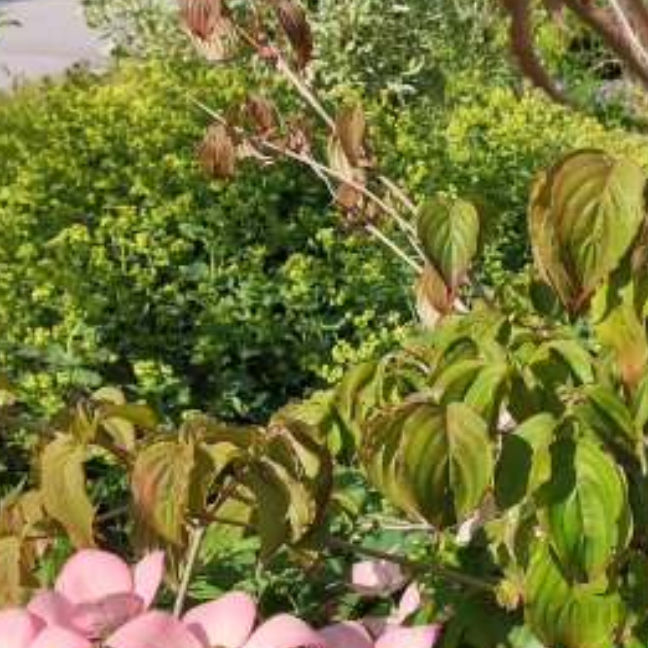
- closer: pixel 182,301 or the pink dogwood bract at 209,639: The pink dogwood bract at 209,639
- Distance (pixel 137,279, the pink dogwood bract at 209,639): 407 millimeters
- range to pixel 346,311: 1065 millimeters
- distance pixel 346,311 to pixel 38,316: 178 millimeters
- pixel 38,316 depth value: 1049 millimeters
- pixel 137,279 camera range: 1058 millimeters
